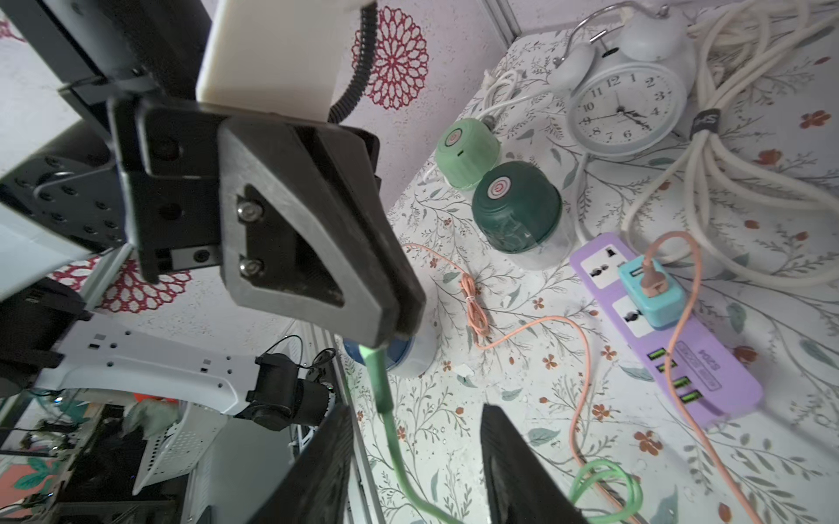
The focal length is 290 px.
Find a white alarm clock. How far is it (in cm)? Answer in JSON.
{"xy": [630, 90], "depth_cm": 29.1}
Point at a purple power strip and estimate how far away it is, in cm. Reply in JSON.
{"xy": [729, 395], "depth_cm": 19.5}
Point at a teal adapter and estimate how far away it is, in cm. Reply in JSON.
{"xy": [662, 308], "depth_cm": 20.5}
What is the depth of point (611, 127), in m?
0.328
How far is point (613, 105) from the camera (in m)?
0.310
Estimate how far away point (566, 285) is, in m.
0.331
